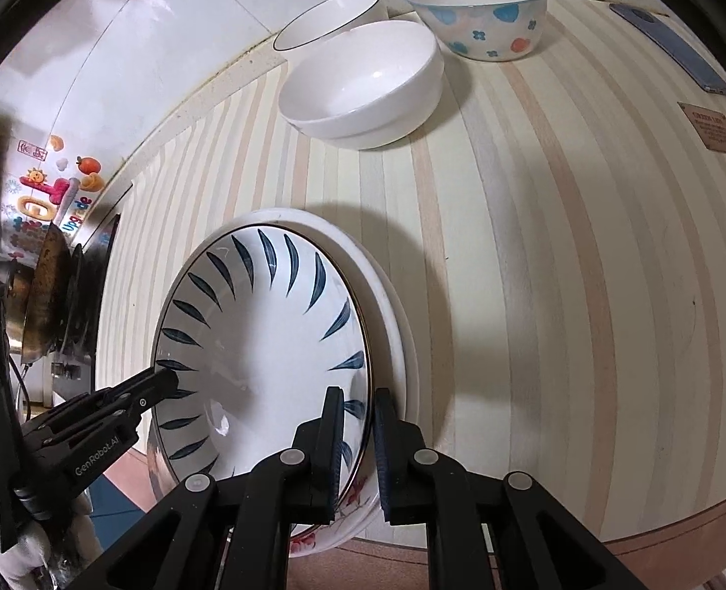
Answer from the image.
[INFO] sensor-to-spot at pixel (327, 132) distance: 165 millimetres
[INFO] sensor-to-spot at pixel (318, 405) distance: 138 millimetres
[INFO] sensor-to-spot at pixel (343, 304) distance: 137 millimetres
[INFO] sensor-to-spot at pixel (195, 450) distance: 161 millimetres
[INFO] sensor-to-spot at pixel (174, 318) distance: 180 millimetres
